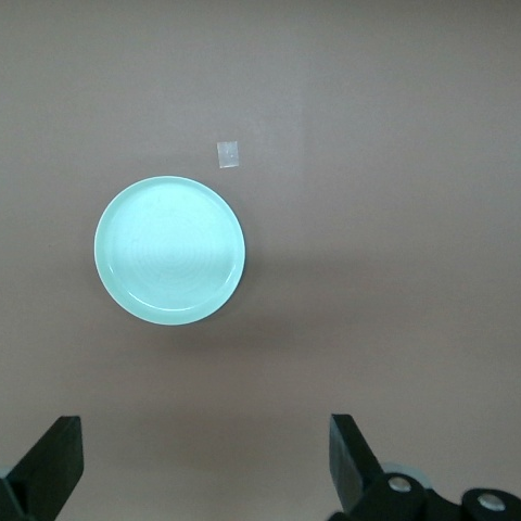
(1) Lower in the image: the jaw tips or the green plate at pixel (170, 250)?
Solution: the jaw tips
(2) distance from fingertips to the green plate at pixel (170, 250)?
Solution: around 14.9 in
